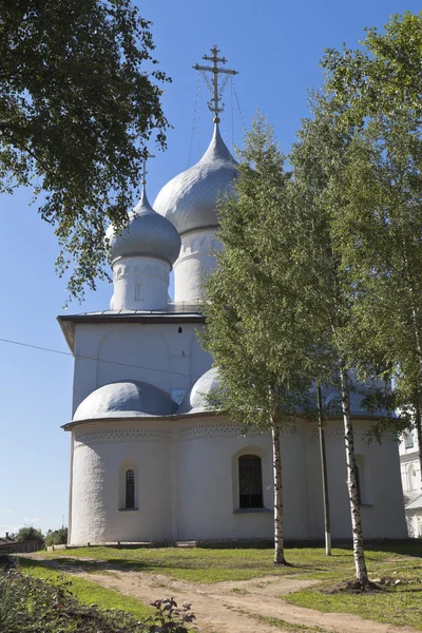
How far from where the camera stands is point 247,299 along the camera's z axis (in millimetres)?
15211

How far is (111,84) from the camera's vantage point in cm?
934

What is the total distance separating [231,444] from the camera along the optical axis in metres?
22.2

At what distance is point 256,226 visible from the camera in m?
15.5

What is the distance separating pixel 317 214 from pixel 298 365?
3548mm

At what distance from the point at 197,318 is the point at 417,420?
1208cm

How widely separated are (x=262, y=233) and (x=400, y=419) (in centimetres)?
636

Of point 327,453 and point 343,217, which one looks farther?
point 327,453

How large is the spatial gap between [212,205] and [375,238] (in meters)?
19.8

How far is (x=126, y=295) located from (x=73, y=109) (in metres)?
20.4

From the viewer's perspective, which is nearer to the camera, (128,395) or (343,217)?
(343,217)

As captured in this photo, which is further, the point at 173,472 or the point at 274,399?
the point at 173,472

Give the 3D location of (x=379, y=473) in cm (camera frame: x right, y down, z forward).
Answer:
(590, 550, 2362)

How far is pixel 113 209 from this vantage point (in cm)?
1064

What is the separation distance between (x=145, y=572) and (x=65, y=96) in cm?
1041

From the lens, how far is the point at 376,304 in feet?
37.0

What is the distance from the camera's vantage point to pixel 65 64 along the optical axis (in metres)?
8.80

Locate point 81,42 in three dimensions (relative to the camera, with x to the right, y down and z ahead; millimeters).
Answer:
(-1747, -3701, 9102)

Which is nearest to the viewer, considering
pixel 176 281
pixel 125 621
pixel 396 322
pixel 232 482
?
pixel 125 621

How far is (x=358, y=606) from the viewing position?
10281mm

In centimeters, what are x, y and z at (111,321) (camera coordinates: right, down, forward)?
(-392, 19, 2647)

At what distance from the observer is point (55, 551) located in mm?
21516

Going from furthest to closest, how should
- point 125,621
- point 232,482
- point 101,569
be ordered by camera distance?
point 232,482
point 101,569
point 125,621
